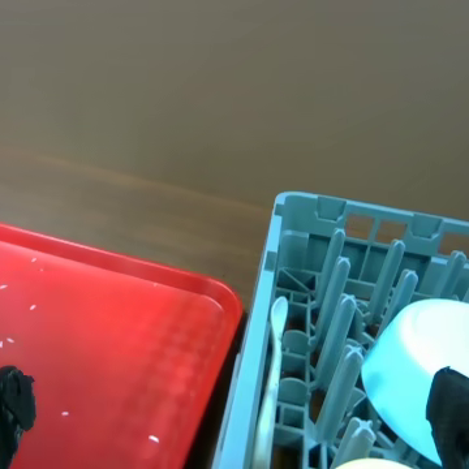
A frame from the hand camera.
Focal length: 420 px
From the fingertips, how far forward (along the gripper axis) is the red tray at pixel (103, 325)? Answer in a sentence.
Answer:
The axial distance from the jaws to the red tray at pixel (103, 325) is 22.7 cm.
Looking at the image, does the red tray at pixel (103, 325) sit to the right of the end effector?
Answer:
no
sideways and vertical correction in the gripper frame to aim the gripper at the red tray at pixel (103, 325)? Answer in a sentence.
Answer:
To line the gripper up with the red tray at pixel (103, 325) in its own frame, it should move 10.9 cm left and 15.3 cm down.
